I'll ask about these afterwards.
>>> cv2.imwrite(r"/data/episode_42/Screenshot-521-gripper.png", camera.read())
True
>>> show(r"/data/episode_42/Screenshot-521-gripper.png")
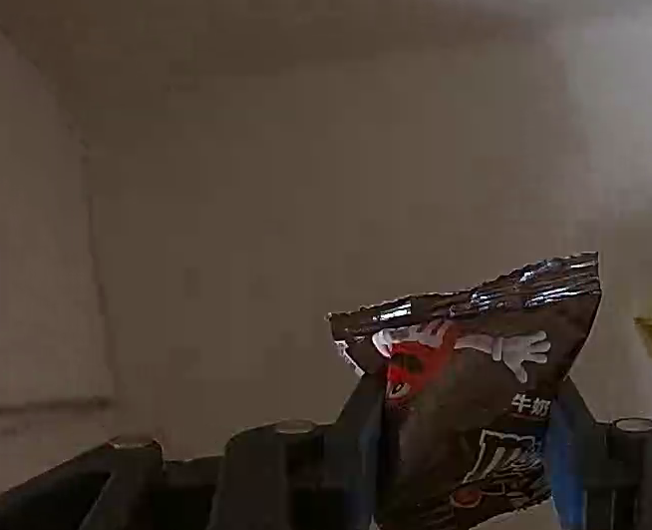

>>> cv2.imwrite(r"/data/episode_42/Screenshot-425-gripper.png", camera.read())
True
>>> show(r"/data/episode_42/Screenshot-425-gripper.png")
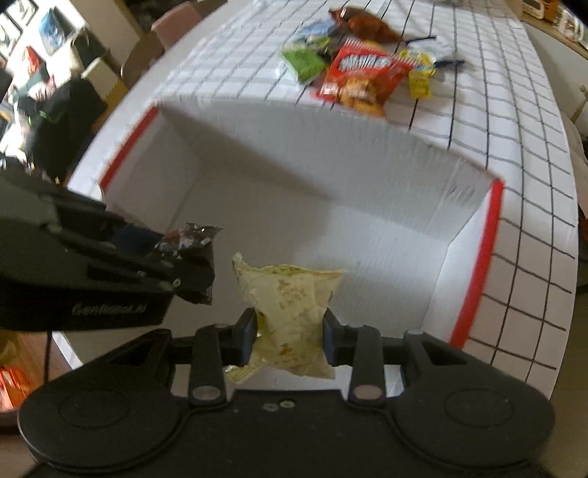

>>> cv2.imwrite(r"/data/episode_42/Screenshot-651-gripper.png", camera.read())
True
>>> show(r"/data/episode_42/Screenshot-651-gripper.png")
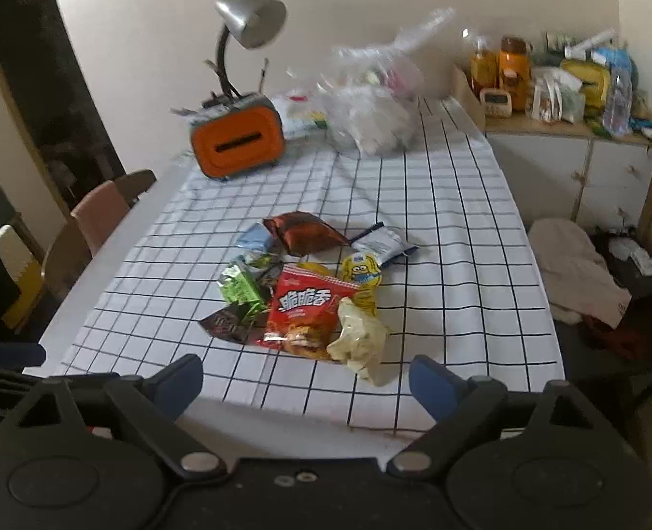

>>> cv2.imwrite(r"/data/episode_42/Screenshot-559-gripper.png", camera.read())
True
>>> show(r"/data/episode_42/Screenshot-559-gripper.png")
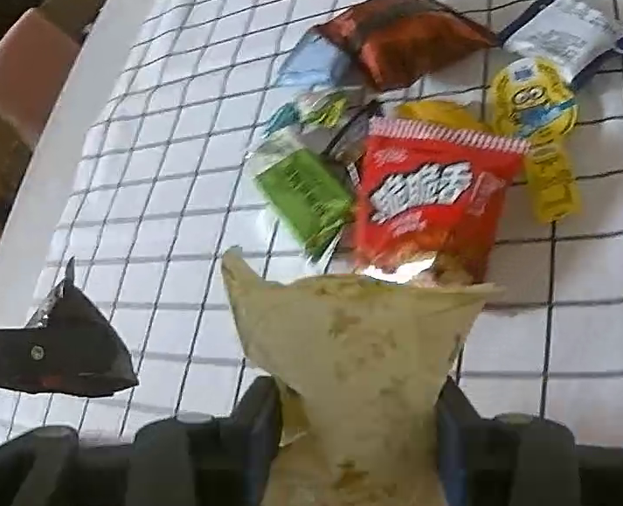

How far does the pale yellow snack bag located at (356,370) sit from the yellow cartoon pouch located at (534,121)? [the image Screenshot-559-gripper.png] roughly 290 mm
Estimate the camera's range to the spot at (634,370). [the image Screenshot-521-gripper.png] About 221 mm from the camera.
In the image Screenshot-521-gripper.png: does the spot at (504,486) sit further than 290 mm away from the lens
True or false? false
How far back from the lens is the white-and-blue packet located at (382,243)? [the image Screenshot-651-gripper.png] The depth is 492 mm.
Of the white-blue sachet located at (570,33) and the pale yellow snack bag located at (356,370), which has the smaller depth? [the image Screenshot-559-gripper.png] The pale yellow snack bag sits closer.
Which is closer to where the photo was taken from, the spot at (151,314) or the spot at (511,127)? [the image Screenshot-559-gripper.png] It's the spot at (511,127).
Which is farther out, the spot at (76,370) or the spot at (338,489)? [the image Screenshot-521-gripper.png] The more distant is the spot at (76,370).
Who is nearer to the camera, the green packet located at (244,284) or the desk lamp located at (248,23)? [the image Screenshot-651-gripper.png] Looks like the green packet.
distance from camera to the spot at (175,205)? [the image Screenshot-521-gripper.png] Looks like 235 mm.
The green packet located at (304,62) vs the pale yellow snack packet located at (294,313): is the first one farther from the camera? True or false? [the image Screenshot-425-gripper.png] true
